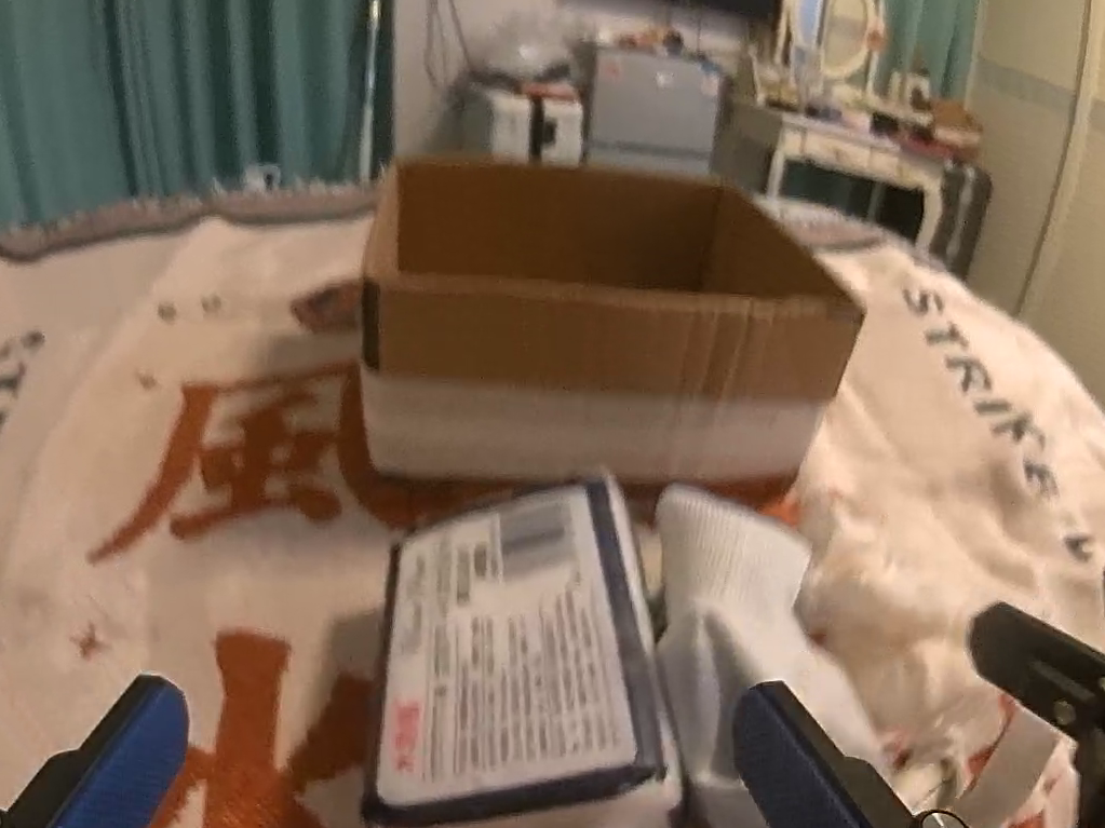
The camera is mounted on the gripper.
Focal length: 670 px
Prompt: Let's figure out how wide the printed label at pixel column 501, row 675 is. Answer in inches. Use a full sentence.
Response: A gripper closing on the printed label at pixel column 501, row 675 needs an opening of about 2.5 inches.

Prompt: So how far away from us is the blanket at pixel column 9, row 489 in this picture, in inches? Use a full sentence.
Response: The distance between the camera and the blanket at pixel column 9, row 489 comes out to 12.5 inches.

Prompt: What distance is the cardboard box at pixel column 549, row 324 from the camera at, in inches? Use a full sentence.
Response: The picture puts the cardboard box at pixel column 549, row 324 at a depth of 9.4 inches.

